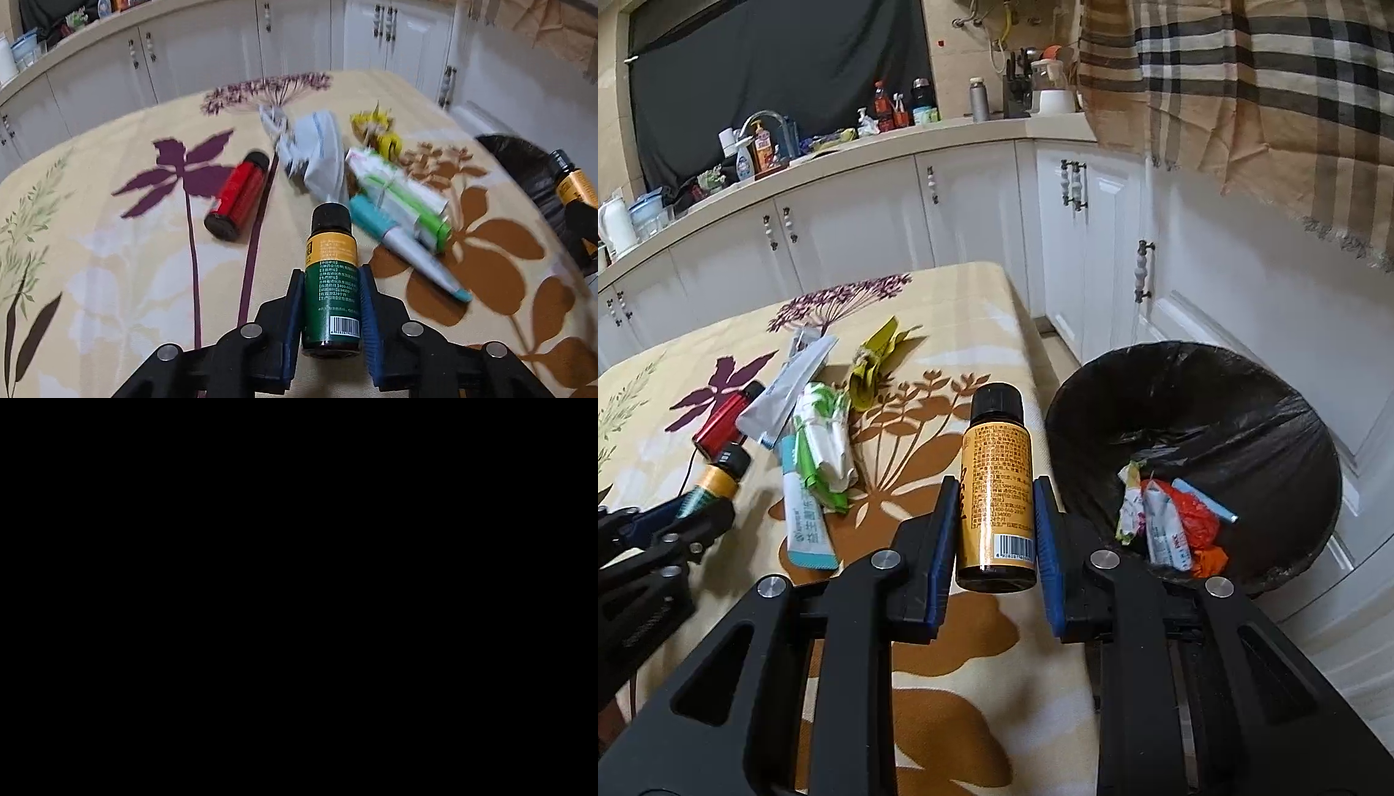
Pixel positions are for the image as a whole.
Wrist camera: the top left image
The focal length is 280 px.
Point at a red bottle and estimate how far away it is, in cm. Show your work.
Position in the image: (236, 199)
Opposite edges: (222, 186), (256, 203)
Span in the image = √((256 − 222)² + (203 − 186)²) = 38 px
Actual span ≈ 2.4 cm
Depth = focal length × actual span ÷ span in the image = 280 × 2.4 ÷ 38 = 17.7 cm
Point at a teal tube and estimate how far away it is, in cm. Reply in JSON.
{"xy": [405, 248], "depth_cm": 14.6}
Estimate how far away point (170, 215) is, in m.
0.179
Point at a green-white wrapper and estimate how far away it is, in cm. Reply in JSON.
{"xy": [400, 195], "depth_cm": 15.6}
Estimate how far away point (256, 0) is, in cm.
76.9
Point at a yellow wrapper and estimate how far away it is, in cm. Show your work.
Position in the image: (377, 130)
Opposite edges: (361, 143), (393, 130)
Span in the image = √((393 − 361)² + (143 − 130)²) = 35 px
Actual span ≈ 2.8 cm
Depth = focal length × actual span ÷ span in the image = 280 × 2.8 ÷ 35 = 22.4 cm
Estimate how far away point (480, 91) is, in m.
0.532
